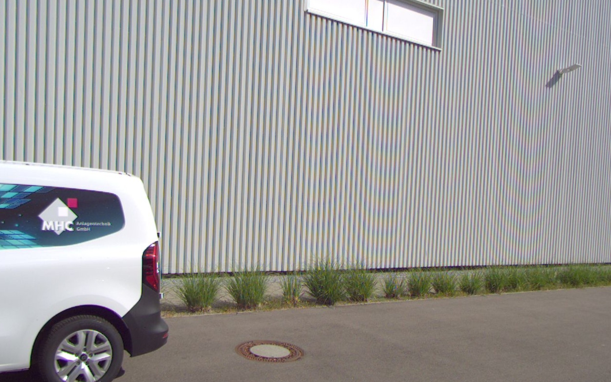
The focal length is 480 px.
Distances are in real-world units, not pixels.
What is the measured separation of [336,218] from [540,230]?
26.8ft

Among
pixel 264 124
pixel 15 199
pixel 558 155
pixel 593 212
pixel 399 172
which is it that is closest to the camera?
pixel 15 199

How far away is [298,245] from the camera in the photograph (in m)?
10.6

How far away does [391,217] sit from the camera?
12.2m

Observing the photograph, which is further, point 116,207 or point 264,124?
point 264,124

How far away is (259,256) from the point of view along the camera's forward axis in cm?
1000

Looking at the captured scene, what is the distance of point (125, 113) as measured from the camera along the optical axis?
8.42 metres

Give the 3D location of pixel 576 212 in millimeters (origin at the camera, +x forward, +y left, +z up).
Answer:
(17015, -9066, -725)

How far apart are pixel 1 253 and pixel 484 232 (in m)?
13.2

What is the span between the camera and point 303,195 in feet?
34.9

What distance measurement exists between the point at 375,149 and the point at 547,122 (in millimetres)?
7252

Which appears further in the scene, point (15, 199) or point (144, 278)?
point (144, 278)

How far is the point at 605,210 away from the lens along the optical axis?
59.0 feet

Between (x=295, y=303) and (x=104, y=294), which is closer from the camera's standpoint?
(x=104, y=294)

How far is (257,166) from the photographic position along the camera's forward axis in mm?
9949

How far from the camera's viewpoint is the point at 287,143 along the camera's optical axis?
10.4m

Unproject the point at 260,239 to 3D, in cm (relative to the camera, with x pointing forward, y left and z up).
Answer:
(999, 96, -98)

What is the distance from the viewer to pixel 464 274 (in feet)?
33.3

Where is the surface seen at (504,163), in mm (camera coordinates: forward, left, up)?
(14748, -5794, 745)

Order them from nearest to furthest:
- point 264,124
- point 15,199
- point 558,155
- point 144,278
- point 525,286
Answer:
point 15,199, point 144,278, point 264,124, point 525,286, point 558,155

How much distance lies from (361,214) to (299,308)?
490 centimetres

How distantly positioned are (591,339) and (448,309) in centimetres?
191

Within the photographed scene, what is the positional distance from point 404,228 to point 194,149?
593 centimetres
